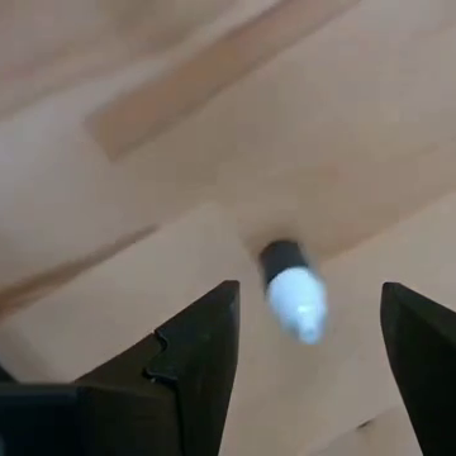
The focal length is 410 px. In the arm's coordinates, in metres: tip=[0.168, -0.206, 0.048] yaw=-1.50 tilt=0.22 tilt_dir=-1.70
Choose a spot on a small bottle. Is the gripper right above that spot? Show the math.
Small bottle: at (293, 290)
Spot straight below the gripper: (295, 261)
Error right in the image: about -0.002 m
Error up in the image: about -0.006 m
Image right, in the arm's axes = (cos(yaw), sin(yaw)) = (cos(-1.50), sin(-1.50)) = (0.071, -0.997)
Image up, in the arm's axes = (-sin(yaw), cos(yaw)) = (0.997, 0.071)
Move = error right * image right + error up * image up = -0.002 * (0.071, -0.997) + (-0.006) * (0.997, 0.071) = (-0.006, 0.002) m
Target = tip + move = (0.168, -0.206) + (-0.006, 0.002) = (0.162, -0.204) m
Length of the move = sqrt((-0.006)^2 + 0.002^2) = 0.006 m
Lined up (within 0.02 m)? 0.006 < 0.02, so yes
